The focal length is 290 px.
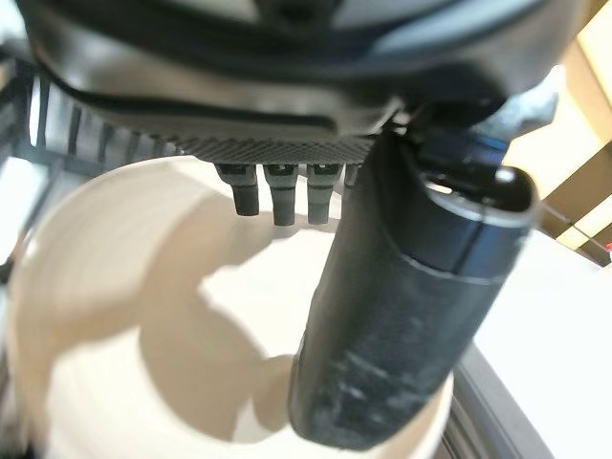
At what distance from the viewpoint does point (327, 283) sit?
0.070 m

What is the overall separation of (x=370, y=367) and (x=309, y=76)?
0.060m

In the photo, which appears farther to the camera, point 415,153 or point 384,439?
point 384,439

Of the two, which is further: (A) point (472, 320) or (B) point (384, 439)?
(B) point (384, 439)

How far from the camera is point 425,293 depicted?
0.052 m

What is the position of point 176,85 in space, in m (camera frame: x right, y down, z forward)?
(-0.024, -0.026, 0.049)

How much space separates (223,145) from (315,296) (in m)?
0.046

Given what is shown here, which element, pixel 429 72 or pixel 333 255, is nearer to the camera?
pixel 429 72

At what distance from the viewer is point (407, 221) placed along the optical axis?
0.049 m

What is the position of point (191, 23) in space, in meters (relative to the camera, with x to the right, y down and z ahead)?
(-0.017, -0.029, 0.039)

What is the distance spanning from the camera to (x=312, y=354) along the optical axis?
0.256 ft

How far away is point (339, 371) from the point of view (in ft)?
0.232

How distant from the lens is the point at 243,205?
156 millimetres

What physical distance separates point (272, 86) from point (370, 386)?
67mm

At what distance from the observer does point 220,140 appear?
0.070 metres

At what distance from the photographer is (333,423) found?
0.264 ft

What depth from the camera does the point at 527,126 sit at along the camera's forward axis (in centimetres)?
5.2

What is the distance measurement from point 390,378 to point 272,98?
0.063m

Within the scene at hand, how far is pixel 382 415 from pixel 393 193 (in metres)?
0.057

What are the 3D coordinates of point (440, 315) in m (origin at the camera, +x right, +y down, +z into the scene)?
(0.023, 0.014, 0.054)

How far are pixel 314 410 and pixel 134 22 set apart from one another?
0.092 m
